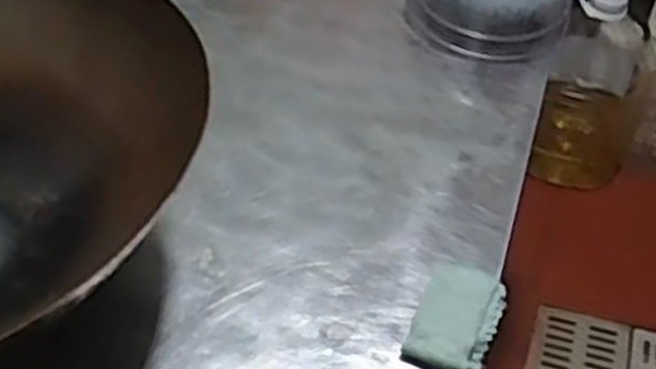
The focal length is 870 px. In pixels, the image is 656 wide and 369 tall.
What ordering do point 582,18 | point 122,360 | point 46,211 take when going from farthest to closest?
point 582,18
point 46,211
point 122,360

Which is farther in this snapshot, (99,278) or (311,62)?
(311,62)

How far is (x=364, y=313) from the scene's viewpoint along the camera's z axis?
2.799ft

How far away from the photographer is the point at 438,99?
1.099 metres

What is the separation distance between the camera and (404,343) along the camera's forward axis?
0.817 meters

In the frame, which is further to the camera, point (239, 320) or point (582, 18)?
point (582, 18)

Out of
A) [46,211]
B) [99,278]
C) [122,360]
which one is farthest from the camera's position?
[46,211]

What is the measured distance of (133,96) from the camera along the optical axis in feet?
2.871

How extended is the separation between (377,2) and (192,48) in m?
0.493

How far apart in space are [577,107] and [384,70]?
0.945 m

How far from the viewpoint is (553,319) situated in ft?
5.865

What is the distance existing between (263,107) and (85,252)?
0.351 meters

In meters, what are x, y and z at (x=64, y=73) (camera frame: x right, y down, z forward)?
(-0.269, -0.113, 0.921)

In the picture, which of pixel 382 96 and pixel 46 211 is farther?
pixel 382 96

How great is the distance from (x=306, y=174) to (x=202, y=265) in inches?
6.91

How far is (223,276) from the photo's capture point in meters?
0.888

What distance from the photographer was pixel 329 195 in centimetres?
97.4

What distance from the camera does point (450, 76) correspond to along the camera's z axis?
3.787 ft

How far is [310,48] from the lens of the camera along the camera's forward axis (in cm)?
122.1

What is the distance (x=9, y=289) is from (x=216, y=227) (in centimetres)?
21.3

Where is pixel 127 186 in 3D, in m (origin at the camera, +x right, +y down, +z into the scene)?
(-0.183, 0.002, 0.812)

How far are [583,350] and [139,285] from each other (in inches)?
45.37

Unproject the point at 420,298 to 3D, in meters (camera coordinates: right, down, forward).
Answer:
(0.093, 0.114, 0.861)
